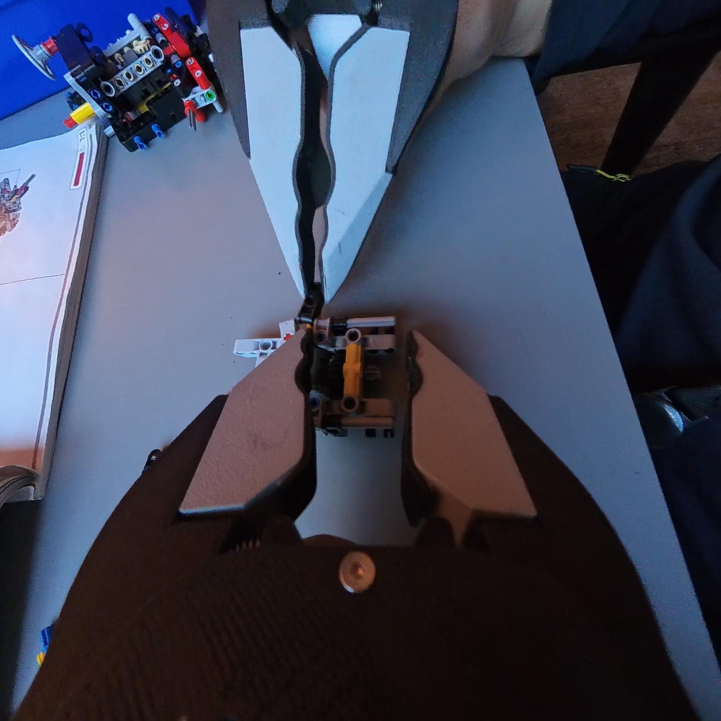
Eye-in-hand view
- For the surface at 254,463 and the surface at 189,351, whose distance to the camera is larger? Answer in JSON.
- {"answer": "surface at 189,351"}
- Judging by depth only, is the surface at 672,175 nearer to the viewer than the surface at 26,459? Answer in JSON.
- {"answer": false}
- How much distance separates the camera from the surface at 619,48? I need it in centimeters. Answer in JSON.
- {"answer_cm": 21.0}
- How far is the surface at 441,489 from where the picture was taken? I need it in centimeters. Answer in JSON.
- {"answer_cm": 6.7}
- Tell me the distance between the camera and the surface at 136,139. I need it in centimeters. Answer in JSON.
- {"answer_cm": 22.5}
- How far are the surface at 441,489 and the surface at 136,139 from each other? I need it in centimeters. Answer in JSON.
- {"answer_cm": 31.0}
